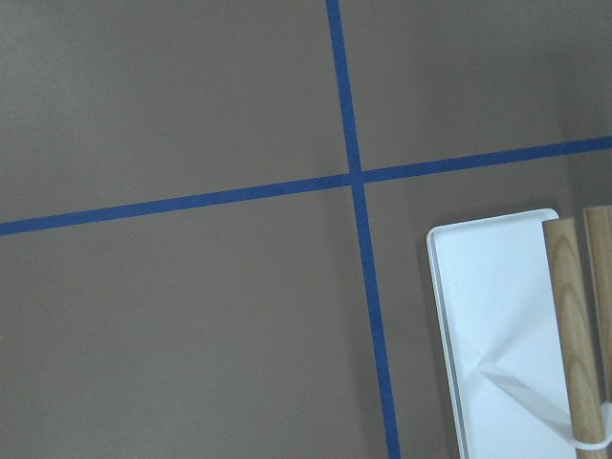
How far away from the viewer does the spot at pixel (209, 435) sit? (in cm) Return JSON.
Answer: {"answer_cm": 36.4}
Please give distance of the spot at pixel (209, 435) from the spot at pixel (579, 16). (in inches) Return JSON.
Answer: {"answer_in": 17.9}
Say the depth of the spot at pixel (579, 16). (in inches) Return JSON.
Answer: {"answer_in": 14.0}
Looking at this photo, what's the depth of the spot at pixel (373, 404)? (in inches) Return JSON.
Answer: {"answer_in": 14.3}
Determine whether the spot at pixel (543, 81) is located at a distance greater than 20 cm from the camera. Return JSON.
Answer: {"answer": true}
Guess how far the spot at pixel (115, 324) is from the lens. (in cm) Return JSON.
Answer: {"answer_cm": 36.3}
